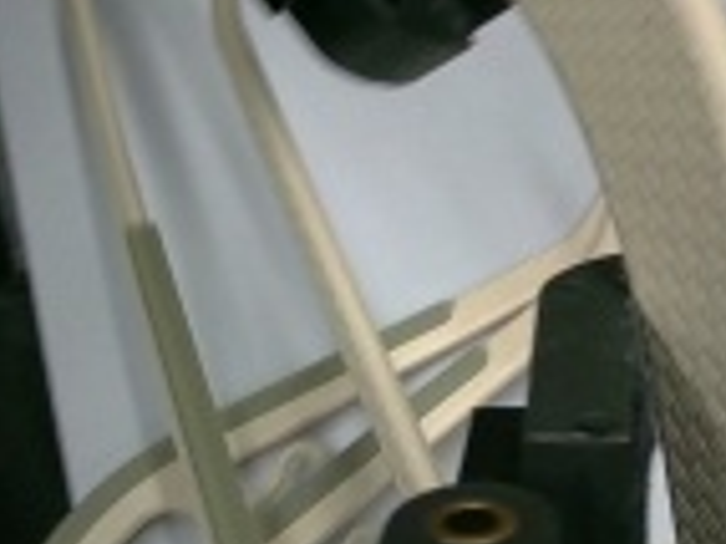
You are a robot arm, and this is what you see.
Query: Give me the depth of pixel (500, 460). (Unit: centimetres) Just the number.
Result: 8.5
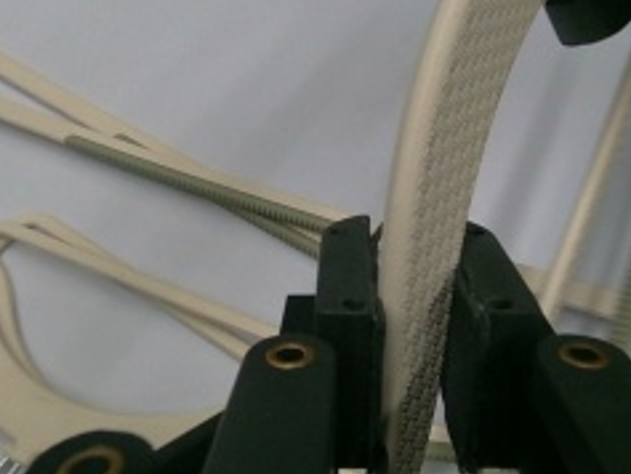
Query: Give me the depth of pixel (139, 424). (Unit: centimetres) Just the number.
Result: 20.4
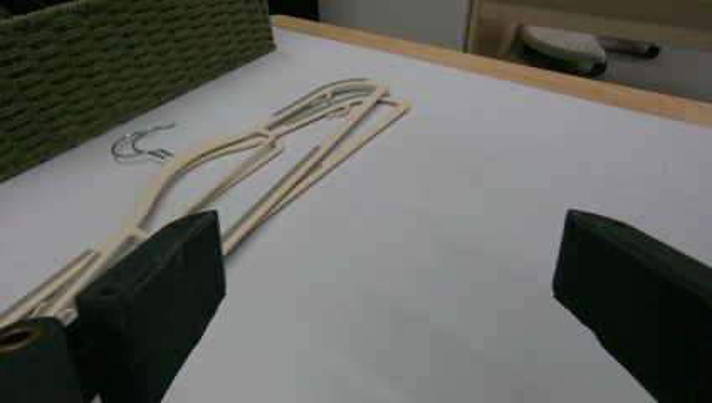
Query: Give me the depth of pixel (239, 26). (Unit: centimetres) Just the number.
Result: 47.0
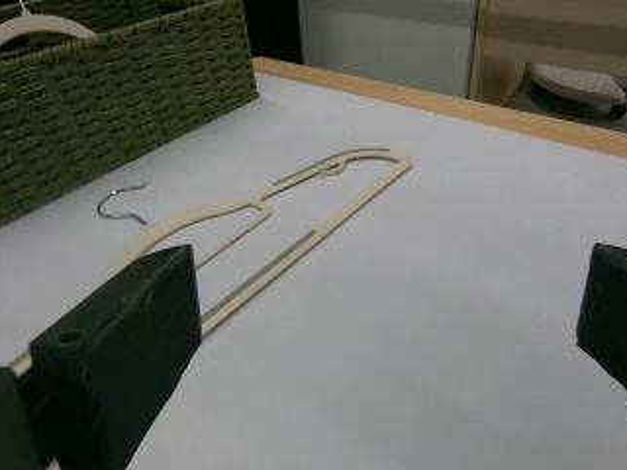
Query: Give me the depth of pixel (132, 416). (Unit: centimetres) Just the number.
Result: 7.2
